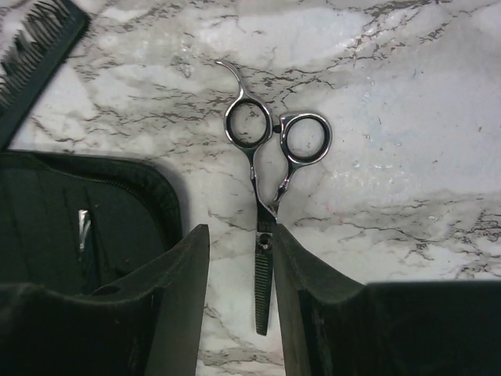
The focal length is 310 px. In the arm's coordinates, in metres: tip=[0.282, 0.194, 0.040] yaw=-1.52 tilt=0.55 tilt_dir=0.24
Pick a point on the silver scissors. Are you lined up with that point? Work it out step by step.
Silver scissors: pixel (267, 211)
Going straight down, the gripper lands at: (247, 208)
Gap right in the image ≈ 0.012 m
Gap up in the image ≈ -0.001 m
Image right, in the arm's axes = (cos(yaw), sin(yaw)) = (cos(-1.52), sin(-1.52)) = (0.051, -0.999)
Image up, in the arm's axes = (-sin(yaw), cos(yaw)) = (0.999, 0.051)
Move = gap right × image right + gap up × image up = 0.012 × (0.051, -0.999) + (-0.001) × (0.999, 0.051) = (0.000, -0.012) m
New position = tip + move = (0.282, 0.194) + (0.000, -0.012) = (0.282, 0.182) m
Distance to move = √(0.000² + (-0.012)²) = 0.012 m
Lined up (within 0.02 m)? 0.012 < 0.02, so yes
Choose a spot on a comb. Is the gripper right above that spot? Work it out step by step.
Comb: pixel (55, 23)
Going straight down, the gripper lands at: (247, 208)
Gap right in the image ≈ -0.093 m
Gap up in the image ≈ 0.097 m
Image right, in the arm's axes = (cos(yaw), sin(yaw)) = (cos(-1.52), sin(-1.52)) = (0.051, -0.999)
Image up, in the arm's axes = (-sin(yaw), cos(yaw)) = (0.999, 0.051)
Move = gap right × image right + gap up × image up = -0.093 × (0.051, -0.999) + 0.097 × (0.999, 0.051) = (0.092, 0.098) m
New position = tip + move = (0.282, 0.194) + (0.092, 0.098) = (0.374, 0.292) m
Distance to move = √(0.092² + 0.098²) = 0.134 m
Lined up (within 0.02 m)? 0.134 ≥ 0.02, so no
